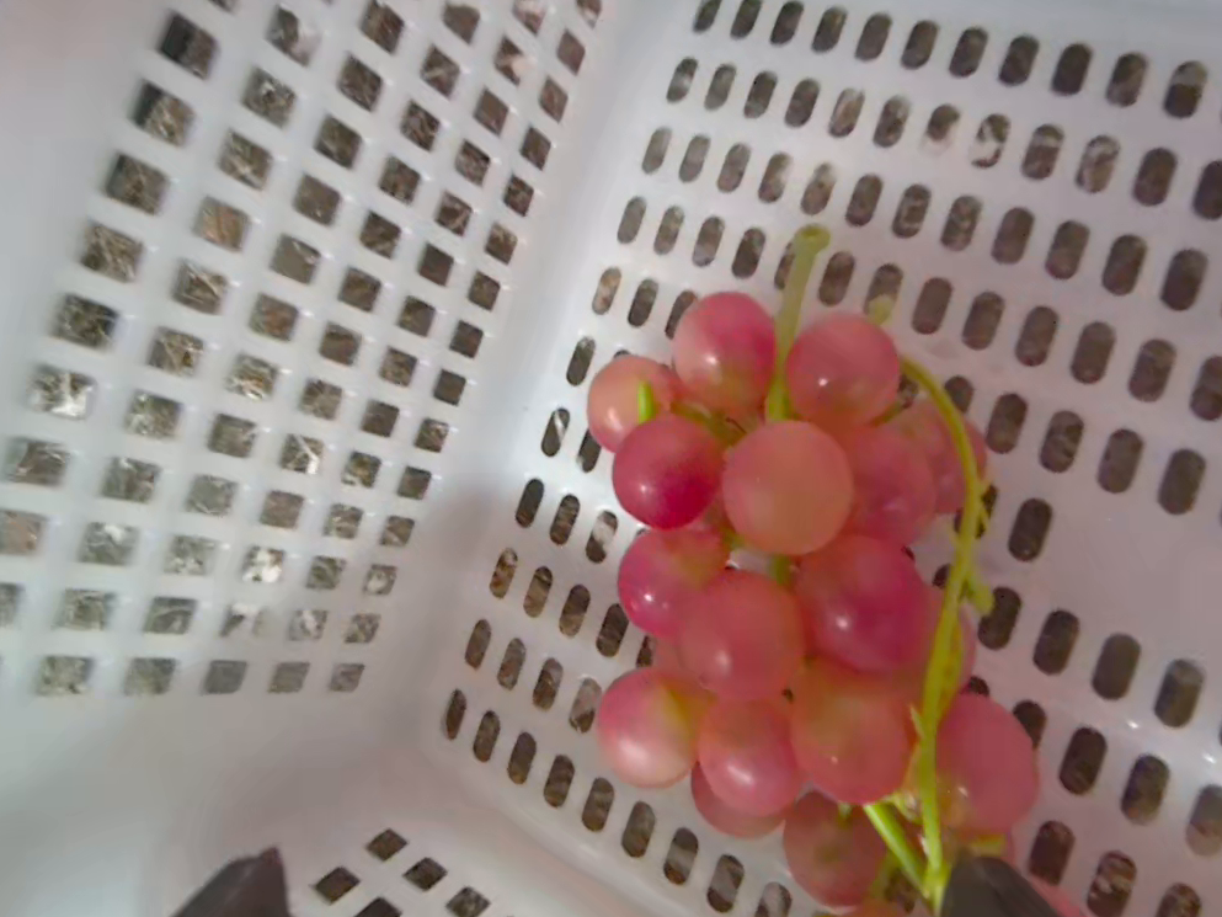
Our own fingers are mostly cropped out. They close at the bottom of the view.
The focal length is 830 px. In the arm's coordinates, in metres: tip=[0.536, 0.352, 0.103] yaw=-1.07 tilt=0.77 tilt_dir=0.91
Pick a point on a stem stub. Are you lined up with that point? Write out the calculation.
Stem stub: at (804, 252)
Spot straight below the gripper: (743, 792)
Gap right in the picture ≈ 0.018 m
Gap up in the picture ≈ 0.096 m
Picture right, in the arm's axes = (cos(yaw), sin(yaw)) = (cos(-1.07), sin(-1.07)) = (0.480, -0.877)
Picture up, in the arm's axes = (-sin(yaw), cos(yaw)) = (0.877, 0.480)
Move = gap right × picture right + gap up × picture up = 0.018 × (0.480, -0.877) + 0.096 × (0.877, 0.480) = (0.093, 0.030) m
Goal = tip + move = (0.536, 0.352) + (0.093, 0.030) = (0.629, 0.382) m
Length of the move = √(0.093² + 0.030²) = 0.098 m
Lined up (within 0.02 m)? 0.098 ≥ 0.02, so no
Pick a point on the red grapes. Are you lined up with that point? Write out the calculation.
Red grapes: at (791, 585)
Spot straight below the gripper: (743, 792)
Gap right in the picture ≈ 0.016 m
Gap up in the picture ≈ 0.034 m
Picture right, in the arm's axes = (cos(yaw), sin(yaw)) = (cos(-1.07), sin(-1.07)) = (0.480, -0.877)
Picture up, in the arm's axes = (-sin(yaw), cos(yaw)) = (0.877, 0.480)
Move = gap right × picture right + gap up × picture up = 0.016 × (0.480, -0.877) + 0.034 × (0.877, 0.480) = (0.037, 0.002) m
Goal = tip + move = (0.536, 0.352) + (0.037, 0.002) = (0.573, 0.354) m
Length of the move = √(0.037² + 0.002²) = 0.037 m
Lined up (within 0.02 m)? 0.037 ≥ 0.02, so no
